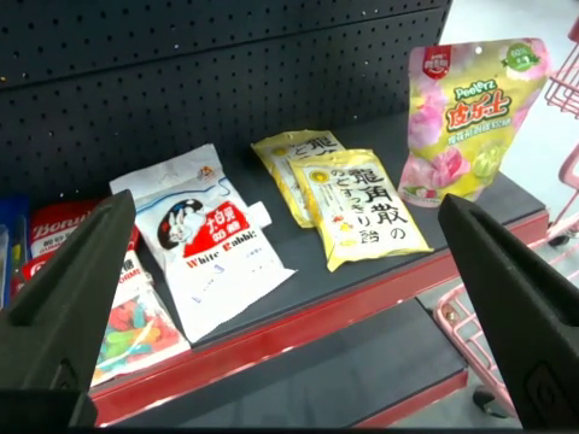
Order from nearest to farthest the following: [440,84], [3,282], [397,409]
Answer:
[3,282], [440,84], [397,409]

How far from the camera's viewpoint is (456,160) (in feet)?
1.700

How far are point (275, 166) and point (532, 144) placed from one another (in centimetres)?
129.5

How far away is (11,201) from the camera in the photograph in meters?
0.493

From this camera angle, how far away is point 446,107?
0.482 m

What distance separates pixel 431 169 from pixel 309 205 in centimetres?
16.3

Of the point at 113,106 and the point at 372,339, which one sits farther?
the point at 372,339

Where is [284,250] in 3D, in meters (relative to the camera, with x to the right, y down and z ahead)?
(-0.008, 0.042, 0.491)

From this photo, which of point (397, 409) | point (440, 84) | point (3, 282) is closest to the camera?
point (3, 282)

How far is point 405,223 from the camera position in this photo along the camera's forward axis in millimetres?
512

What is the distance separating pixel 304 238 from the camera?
0.505m

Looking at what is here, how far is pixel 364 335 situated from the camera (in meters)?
0.854

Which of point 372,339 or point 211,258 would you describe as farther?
point 372,339

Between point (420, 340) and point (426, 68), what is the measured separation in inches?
23.53

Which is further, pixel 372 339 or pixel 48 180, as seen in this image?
pixel 372 339

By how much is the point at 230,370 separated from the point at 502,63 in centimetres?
47.2

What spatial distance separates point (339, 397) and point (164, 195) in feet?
1.775

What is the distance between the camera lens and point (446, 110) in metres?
0.484

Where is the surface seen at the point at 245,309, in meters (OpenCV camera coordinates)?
(-0.049, 0.102, 0.430)

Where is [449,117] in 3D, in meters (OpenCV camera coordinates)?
(0.190, -0.119, 0.489)

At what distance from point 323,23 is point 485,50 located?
212 mm

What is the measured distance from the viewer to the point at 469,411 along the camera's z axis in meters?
0.883

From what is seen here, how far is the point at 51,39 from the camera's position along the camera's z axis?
41.6 centimetres
